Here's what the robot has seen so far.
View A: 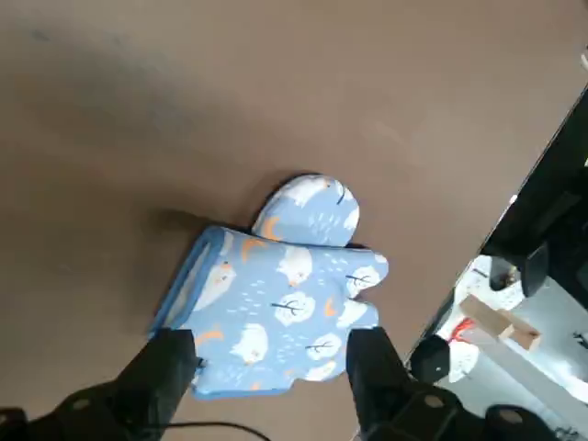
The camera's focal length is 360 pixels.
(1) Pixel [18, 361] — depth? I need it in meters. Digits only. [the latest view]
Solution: 0.285
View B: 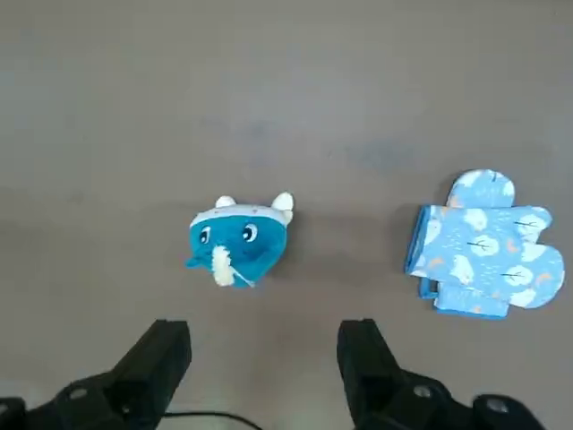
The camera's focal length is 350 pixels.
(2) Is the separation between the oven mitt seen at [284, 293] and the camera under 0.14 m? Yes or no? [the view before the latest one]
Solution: no
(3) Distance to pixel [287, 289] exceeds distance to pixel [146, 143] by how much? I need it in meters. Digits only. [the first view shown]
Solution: 0.076
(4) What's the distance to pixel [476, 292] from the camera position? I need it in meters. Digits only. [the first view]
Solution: 1.940
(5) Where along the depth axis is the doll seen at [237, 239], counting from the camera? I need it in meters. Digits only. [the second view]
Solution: 0.448
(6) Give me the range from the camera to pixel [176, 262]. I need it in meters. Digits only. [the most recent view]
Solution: 0.652
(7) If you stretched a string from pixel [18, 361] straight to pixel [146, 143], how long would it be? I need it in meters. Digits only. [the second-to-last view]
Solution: 0.207
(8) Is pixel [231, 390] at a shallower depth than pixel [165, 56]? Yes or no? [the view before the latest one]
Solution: no
